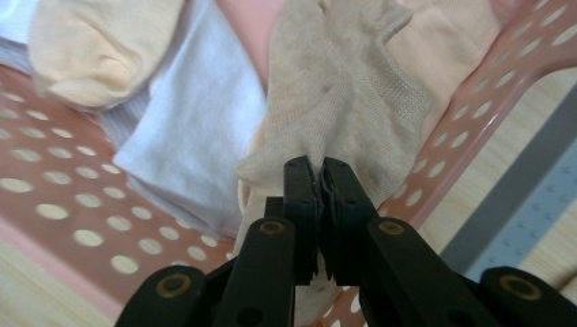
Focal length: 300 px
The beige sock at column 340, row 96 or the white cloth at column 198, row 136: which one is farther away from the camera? The white cloth.
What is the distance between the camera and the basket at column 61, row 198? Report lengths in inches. 4.2 in.
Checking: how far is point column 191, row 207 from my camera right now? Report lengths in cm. 13.7 cm.
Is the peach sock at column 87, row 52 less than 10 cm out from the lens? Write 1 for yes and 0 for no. 0
